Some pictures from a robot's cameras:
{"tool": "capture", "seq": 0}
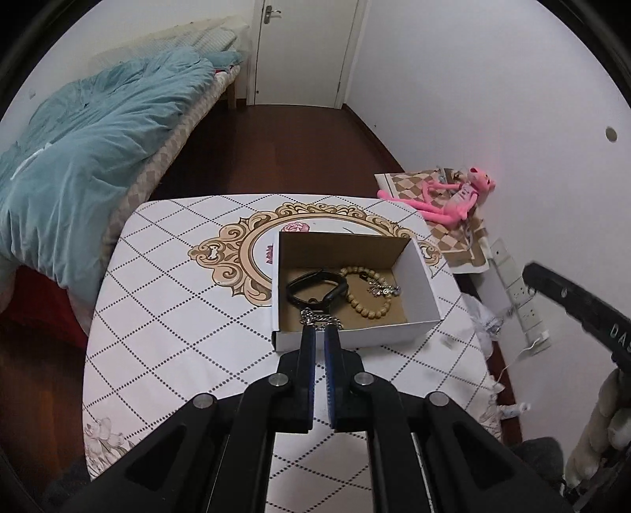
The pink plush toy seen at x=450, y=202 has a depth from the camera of seven hundred ninety-six millimetres.
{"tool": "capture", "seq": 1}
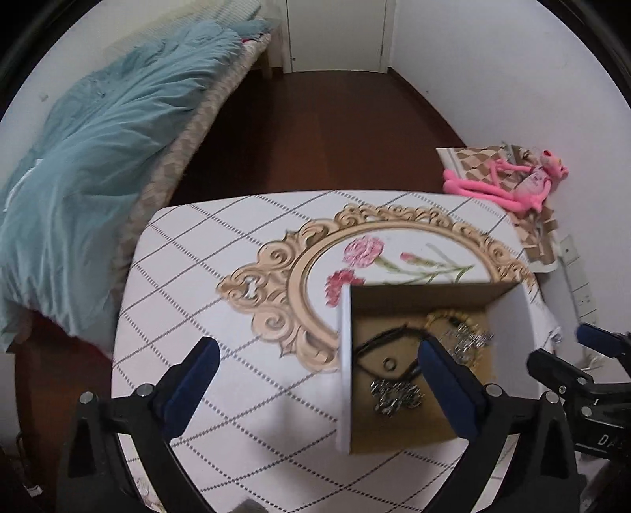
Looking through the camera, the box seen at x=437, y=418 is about one hundred eighty millimetres away.
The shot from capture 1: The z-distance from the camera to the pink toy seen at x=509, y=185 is six hundred twenty-four millimetres.
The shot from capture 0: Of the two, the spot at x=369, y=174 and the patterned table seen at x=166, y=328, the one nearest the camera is the patterned table seen at x=166, y=328.
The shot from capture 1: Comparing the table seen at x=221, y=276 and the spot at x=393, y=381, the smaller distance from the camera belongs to the spot at x=393, y=381.
